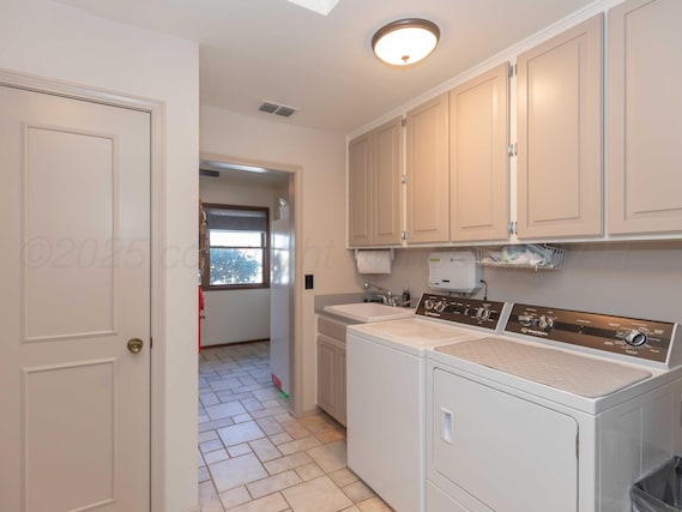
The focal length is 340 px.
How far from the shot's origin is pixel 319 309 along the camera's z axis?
2.99 m

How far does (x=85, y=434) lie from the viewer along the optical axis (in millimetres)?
1535

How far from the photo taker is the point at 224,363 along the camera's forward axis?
4286mm

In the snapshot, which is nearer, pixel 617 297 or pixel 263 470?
pixel 617 297

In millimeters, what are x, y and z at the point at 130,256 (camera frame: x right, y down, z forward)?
(-1057, 0, 1637)

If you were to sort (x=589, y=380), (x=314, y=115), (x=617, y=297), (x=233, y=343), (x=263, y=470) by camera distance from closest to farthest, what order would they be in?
(x=589, y=380) < (x=617, y=297) < (x=263, y=470) < (x=314, y=115) < (x=233, y=343)

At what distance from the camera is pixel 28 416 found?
4.70ft

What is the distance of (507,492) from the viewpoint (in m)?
1.34

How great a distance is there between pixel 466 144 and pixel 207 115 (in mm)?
1860

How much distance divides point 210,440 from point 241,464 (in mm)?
435

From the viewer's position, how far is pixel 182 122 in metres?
1.74

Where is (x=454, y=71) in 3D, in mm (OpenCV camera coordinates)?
(681, -1112, 2070)

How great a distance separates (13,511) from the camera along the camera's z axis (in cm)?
141

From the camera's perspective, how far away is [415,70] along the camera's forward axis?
205 centimetres

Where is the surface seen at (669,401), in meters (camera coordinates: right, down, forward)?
(1.30, 0.58, 1.41)

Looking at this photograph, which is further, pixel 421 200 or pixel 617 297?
pixel 421 200

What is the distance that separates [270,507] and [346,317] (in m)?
1.25

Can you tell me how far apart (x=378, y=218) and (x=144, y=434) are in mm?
2088

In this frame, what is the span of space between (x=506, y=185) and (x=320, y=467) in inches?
81.7

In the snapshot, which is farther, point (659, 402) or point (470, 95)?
point (470, 95)

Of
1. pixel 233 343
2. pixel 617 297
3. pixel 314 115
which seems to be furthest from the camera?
pixel 233 343

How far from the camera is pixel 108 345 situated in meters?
1.59

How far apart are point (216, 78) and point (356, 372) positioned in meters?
2.06
